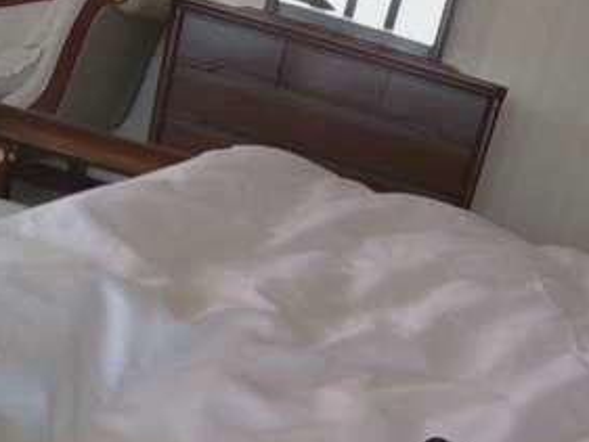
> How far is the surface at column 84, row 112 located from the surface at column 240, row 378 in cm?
260.7 centimetres
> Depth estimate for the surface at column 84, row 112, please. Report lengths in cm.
297.2 centimetres
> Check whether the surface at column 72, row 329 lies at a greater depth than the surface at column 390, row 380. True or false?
false
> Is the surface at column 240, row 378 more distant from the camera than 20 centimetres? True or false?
true
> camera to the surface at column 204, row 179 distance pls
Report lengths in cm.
99.4 centimetres
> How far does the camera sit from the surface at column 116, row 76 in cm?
304.4 centimetres
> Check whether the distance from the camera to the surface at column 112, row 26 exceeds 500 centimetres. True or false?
false
